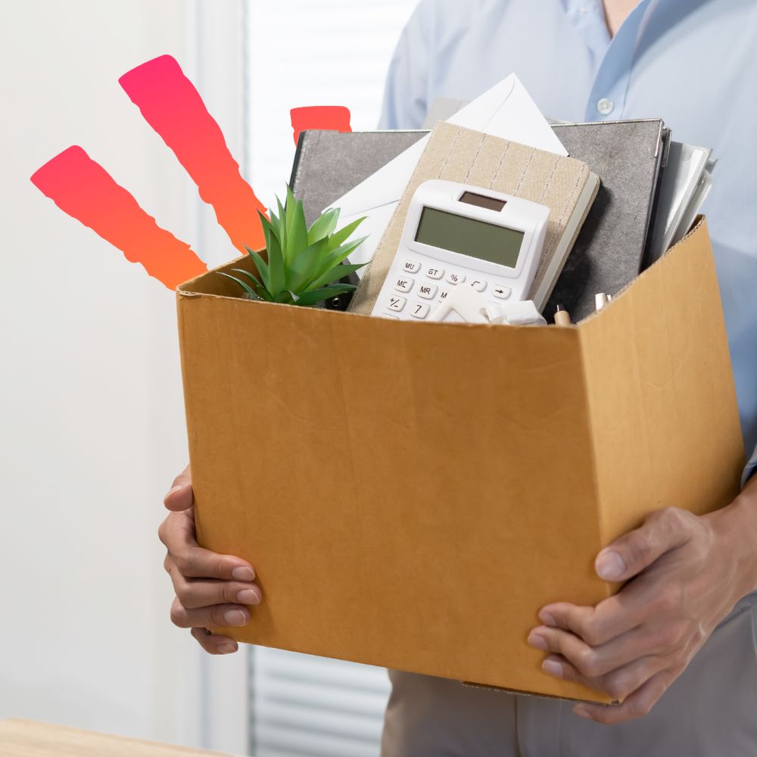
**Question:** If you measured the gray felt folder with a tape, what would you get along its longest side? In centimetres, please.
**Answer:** That's around 27.9 centimeters.

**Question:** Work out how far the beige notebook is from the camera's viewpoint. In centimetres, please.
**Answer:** About 104.2 centimeters.

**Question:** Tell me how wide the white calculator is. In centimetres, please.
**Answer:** Close to 10.1 centimeters.

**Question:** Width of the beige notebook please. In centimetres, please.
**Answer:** Best guess: 14.3 centimeters.

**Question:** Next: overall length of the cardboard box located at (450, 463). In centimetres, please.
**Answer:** 36.7 centimeters.

